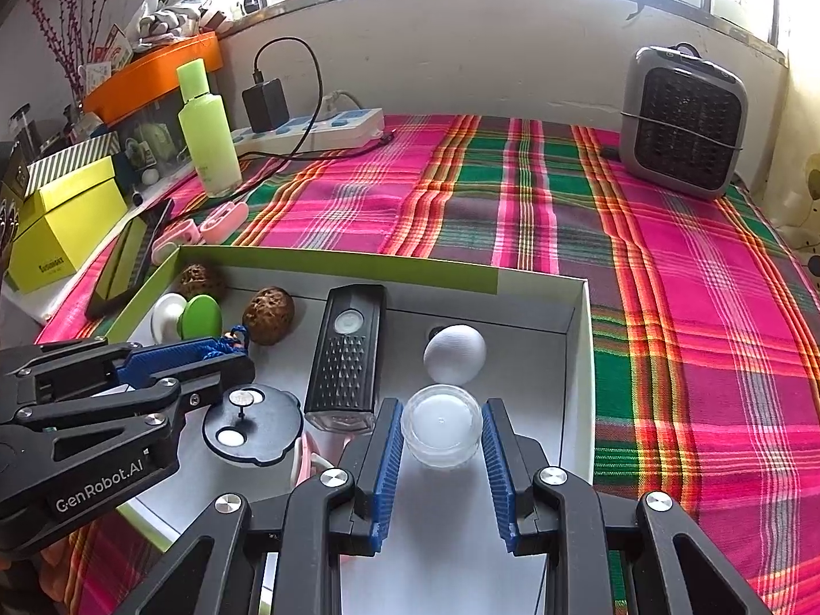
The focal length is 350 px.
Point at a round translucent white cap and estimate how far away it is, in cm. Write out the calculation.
Position in the image: (442, 419)
Edges: (441, 384), (441, 468)
Span in the image = 468 − 384 = 84 px
True span ≈ 2.9 cm
Depth = focal length × true span ÷ span in the image = 350 × 2.9 ÷ 84 = 12.1 cm
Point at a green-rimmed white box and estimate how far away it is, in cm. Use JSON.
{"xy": [442, 606], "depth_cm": 9.0}
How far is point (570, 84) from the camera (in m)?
0.395
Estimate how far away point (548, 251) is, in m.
0.204
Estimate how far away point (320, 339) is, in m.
0.140
